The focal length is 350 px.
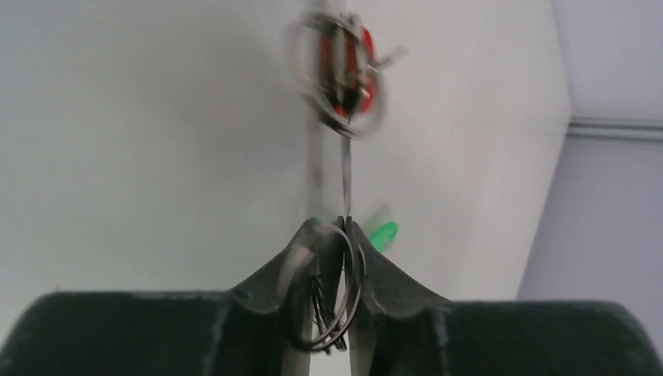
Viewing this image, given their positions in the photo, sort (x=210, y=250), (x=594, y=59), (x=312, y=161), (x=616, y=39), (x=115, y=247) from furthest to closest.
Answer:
(x=594, y=59), (x=616, y=39), (x=312, y=161), (x=210, y=250), (x=115, y=247)

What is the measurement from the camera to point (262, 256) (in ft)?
0.572

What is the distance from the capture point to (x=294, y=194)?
18.2 cm

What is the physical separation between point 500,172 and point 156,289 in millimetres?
381

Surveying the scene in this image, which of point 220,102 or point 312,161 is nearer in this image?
point 220,102

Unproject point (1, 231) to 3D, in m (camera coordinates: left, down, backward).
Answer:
(0.098, 0.013, -0.103)

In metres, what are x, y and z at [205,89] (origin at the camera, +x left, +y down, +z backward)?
(0.050, -0.039, -0.139)

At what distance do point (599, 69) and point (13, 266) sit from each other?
2.144 ft

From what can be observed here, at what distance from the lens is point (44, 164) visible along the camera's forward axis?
0.107m

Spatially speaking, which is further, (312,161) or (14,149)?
(312,161)

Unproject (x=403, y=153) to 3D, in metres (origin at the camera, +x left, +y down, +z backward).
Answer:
(-0.052, -0.025, -0.249)

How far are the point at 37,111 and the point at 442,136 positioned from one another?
0.258m

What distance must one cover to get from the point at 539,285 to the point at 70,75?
0.686 metres

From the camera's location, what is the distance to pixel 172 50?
127mm

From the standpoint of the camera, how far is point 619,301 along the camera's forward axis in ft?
1.714

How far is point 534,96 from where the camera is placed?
0.446m

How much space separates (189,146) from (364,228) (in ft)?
0.429

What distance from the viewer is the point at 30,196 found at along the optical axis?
0.106 meters

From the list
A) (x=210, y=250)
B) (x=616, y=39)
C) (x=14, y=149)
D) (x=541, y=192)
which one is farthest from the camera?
(x=541, y=192)

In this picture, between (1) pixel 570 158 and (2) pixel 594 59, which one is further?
(1) pixel 570 158

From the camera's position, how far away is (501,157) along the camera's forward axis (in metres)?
0.397

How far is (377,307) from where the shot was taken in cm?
6.1

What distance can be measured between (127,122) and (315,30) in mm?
98
